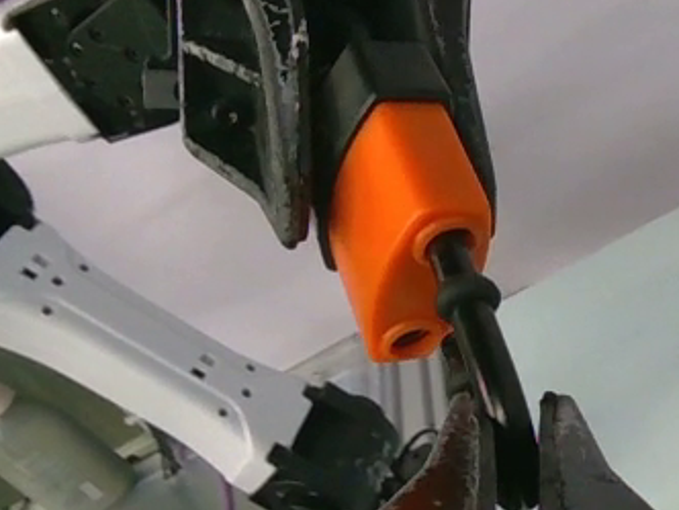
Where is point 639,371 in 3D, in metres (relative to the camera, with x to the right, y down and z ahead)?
(0.221, 0.086, 0.620)

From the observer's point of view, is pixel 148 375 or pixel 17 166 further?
pixel 17 166

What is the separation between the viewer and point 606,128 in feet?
2.544

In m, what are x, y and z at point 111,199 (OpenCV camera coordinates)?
(-0.193, -0.047, 0.834)

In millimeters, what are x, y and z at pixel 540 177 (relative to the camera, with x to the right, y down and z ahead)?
(187, -73, 803)

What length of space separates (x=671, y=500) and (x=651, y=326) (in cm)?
16.8

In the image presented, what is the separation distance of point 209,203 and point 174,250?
0.061 meters

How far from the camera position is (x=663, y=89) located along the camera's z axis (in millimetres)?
755

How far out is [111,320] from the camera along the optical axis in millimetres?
536

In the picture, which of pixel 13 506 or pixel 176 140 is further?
pixel 13 506

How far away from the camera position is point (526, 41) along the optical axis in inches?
29.16

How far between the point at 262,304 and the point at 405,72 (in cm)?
74.1

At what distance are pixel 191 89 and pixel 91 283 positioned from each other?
34.5 cm

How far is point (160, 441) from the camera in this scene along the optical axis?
912 mm

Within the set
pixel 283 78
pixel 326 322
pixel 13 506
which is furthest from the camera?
pixel 13 506

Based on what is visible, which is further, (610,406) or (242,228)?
(242,228)

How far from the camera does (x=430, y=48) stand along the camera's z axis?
0.171 metres

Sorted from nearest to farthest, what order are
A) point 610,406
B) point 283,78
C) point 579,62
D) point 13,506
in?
point 283,78 < point 610,406 < point 579,62 < point 13,506

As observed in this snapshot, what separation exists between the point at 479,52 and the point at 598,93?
0.369 ft

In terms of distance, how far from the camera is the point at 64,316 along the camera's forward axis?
525 mm

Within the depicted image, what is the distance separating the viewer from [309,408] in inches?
21.73

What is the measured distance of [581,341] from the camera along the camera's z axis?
2.244ft

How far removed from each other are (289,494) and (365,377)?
30.4cm
